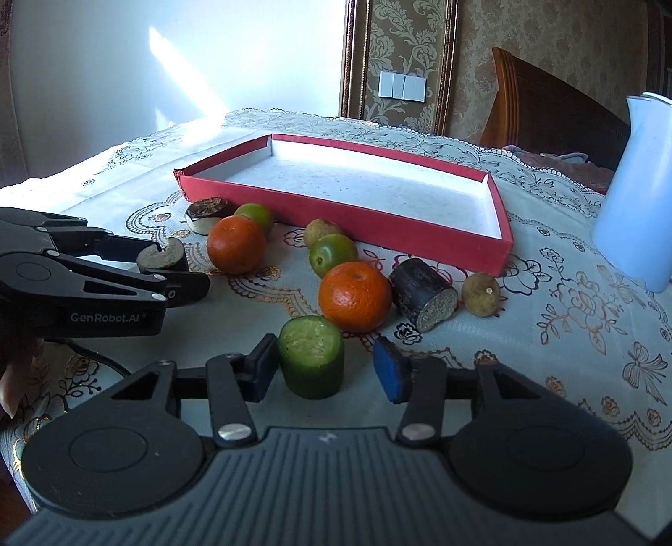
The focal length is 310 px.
For this image, is pixel [399, 266] less than 9.6 cm away from the camera? No
Say the depth of pixel [559, 152]. Report lengths in cm. A rough figure will do. 110 cm
From this vantage point, how far off is pixel [450, 32] in cm? A rough figure will do. 80 cm
